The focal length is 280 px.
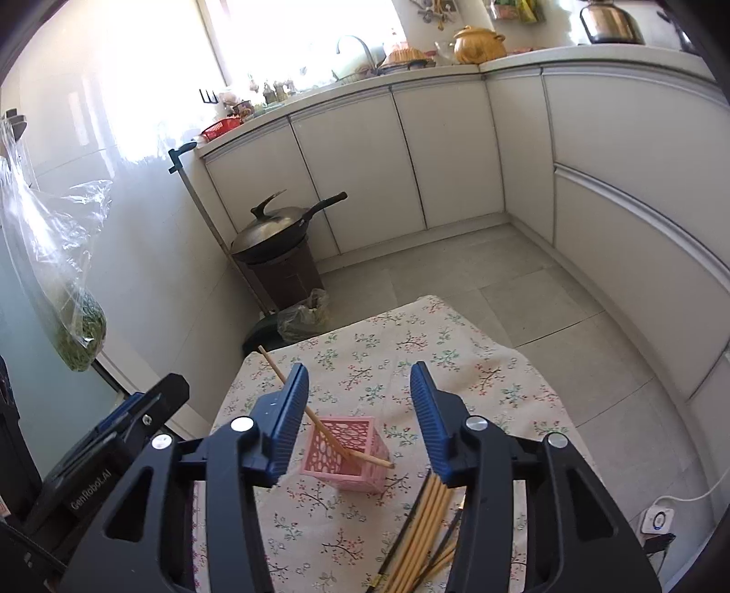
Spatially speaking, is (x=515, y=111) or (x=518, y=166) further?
(x=518, y=166)

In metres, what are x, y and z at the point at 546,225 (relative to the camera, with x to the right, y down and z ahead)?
(0.683, -0.280, 0.840)

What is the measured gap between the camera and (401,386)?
0.420 metres

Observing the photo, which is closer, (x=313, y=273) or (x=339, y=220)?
(x=313, y=273)

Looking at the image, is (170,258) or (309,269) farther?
(309,269)

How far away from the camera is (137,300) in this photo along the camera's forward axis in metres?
0.516

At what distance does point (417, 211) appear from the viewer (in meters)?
1.145

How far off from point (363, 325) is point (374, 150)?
76.0 centimetres

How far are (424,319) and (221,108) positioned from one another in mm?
1550

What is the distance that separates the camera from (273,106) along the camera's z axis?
122.1cm

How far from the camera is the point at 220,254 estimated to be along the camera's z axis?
96.9 cm

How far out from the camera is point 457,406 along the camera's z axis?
9.0 centimetres

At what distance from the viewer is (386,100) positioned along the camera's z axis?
2.800ft

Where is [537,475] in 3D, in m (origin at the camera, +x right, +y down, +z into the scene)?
(0.055, 0.054, 0.062)

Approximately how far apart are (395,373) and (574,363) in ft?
1.773

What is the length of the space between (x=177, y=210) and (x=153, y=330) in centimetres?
42.3

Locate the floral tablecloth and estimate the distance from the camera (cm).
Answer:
[456, 361], 41.8 cm

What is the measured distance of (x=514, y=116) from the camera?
73.8 cm
